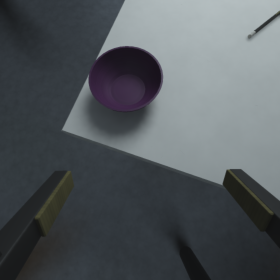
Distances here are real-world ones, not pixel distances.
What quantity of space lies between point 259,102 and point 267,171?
4.66 inches

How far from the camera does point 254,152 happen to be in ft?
0.769

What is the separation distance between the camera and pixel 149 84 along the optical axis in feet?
0.839

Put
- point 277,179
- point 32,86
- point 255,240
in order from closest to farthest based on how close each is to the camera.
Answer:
point 277,179
point 255,240
point 32,86

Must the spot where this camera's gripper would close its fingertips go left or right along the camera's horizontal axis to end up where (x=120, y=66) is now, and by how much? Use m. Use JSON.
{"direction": "left", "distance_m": 0.041}

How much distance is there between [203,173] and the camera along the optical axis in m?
0.229

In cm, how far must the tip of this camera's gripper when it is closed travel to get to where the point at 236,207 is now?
122.3

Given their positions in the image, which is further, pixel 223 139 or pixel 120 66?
pixel 120 66

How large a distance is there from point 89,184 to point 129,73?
39.37 inches

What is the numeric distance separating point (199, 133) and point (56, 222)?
47.17 inches

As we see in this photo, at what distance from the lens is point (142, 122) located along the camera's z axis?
0.824ft

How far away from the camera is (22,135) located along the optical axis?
118.6 centimetres

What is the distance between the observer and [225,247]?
38.19 inches

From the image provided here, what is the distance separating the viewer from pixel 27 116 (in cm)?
122.5

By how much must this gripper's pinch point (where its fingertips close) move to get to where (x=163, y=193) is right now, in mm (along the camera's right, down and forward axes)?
(165, 358, 954)

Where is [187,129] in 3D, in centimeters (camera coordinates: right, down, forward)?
(8.0, -1.7, 24.6)

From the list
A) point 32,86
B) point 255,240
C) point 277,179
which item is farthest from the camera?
point 32,86

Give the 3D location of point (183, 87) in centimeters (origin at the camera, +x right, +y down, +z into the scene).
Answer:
(7.8, -9.5, 26.5)

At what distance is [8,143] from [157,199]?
1.249 m

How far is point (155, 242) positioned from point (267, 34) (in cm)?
114.6

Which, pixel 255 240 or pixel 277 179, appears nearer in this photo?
pixel 277 179

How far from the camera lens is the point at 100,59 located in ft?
0.788

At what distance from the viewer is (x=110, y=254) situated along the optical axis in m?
0.976

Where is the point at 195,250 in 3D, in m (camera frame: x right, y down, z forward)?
(0.370, 0.731, 0.971)

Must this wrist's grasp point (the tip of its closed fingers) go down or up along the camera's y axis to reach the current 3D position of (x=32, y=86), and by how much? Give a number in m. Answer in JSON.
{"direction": "up", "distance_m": 0.496}

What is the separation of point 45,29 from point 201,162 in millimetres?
1940
